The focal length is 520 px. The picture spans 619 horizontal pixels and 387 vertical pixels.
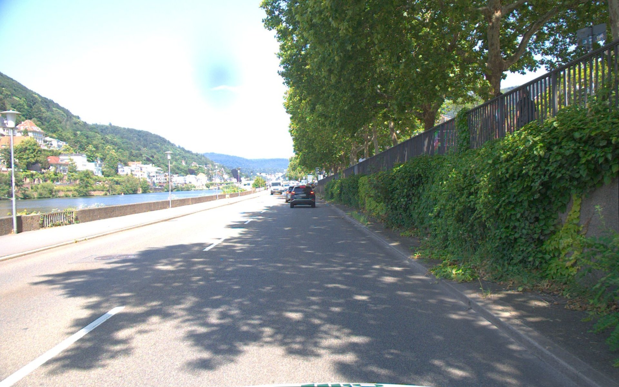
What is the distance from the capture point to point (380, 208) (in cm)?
2065

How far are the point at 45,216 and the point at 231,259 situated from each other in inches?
495

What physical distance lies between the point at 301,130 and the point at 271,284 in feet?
188

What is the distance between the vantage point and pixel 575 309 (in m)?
5.74

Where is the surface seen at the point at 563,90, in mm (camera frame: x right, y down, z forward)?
(3468, -1329, 7243)

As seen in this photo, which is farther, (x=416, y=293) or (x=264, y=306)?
(x=416, y=293)

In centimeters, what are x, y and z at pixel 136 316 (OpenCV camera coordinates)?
(-208, 140, 609)

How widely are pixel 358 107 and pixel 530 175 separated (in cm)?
2135

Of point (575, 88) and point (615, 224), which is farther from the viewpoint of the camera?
point (575, 88)

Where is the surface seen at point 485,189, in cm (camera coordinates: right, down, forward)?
(250, -1, 760)

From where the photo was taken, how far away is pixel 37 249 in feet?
45.3

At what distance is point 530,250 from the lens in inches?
282

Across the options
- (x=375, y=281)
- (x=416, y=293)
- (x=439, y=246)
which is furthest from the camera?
(x=439, y=246)

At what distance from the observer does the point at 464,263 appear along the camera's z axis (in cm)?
895

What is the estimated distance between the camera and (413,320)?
6010mm

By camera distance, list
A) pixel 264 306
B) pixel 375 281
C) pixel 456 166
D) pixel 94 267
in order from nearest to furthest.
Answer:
pixel 264 306 → pixel 375 281 → pixel 456 166 → pixel 94 267

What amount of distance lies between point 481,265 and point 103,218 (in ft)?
71.9

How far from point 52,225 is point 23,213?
156 cm

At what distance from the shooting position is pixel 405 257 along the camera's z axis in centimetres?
1097

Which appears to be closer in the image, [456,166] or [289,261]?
[456,166]

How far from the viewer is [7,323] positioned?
6.13m

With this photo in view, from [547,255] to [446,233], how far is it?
436cm

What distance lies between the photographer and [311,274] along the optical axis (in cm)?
894
